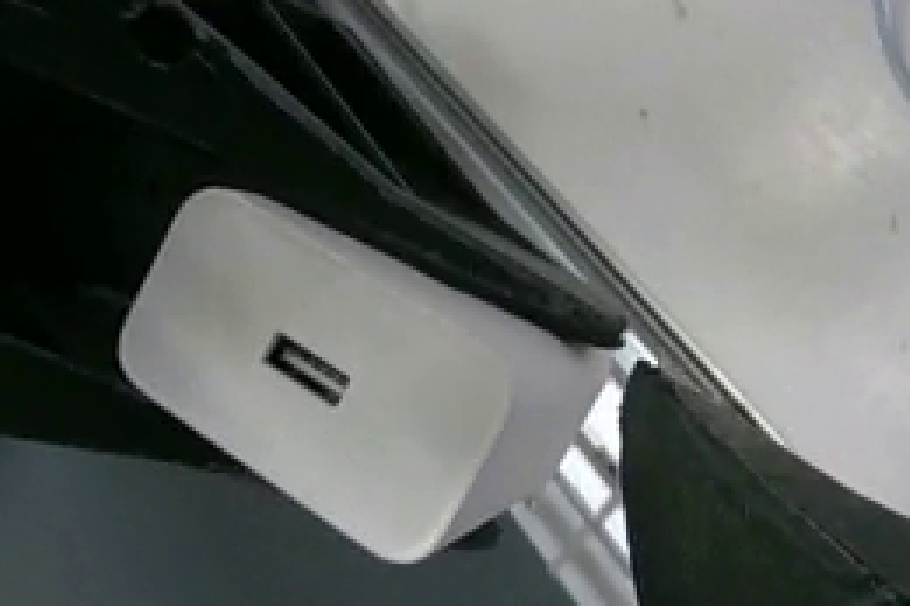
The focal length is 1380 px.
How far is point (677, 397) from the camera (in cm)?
12.8
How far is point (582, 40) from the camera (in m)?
0.528
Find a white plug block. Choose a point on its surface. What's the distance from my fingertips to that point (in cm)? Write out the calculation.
Where the fingertips would meet: pixel (258, 398), depth ≈ 14.9 cm
White plug block: pixel (386, 394), depth ≈ 17.8 cm
Ahead = object depth - fingertip depth = 17.8 - 14.9 = 2.9 cm
Right of the fingertips ≈ 1.6 cm
Down from the fingertips ≈ 0.3 cm
Distance = sqrt(ahead^2 + right^2 + down^2) = sqrt(2.9^2 + 1.6^2 + 0.3^2) = 3.3 cm
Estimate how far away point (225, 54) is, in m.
0.187
